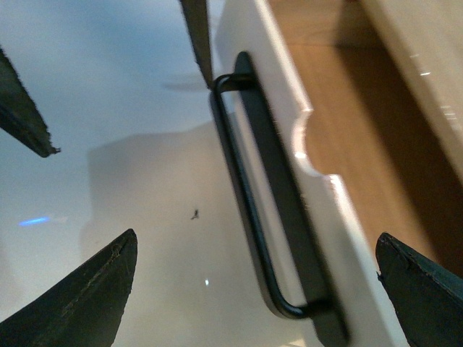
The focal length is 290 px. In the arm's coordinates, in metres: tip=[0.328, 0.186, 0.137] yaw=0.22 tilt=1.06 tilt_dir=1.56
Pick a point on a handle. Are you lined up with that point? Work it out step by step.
Handle: pixel (249, 210)
Where the gripper would land, going straight down: (151, 297)
Gap right in the image ≈ 0.024 m
Gap up in the image ≈ 0.035 m
Image right, in the arm's axes = (cos(yaw), sin(yaw)) = (cos(0.22), sin(0.22)) = (0.976, 0.218)
Image up, in the arm's axes = (-sin(yaw), cos(yaw)) = (-0.218, 0.976)
Move = gap right × image right + gap up × image up = 0.024 × (0.976, 0.218) + 0.035 × (-0.218, 0.976) = (0.016, 0.039) m
Target = tip + move = (0.328, 0.186) + (0.016, 0.039) = (0.344, 0.225) m
Length of the move = √(0.016² + 0.039²) = 0.042 m
Lined up (within 0.02 m)? 0.042 ≥ 0.02, so no
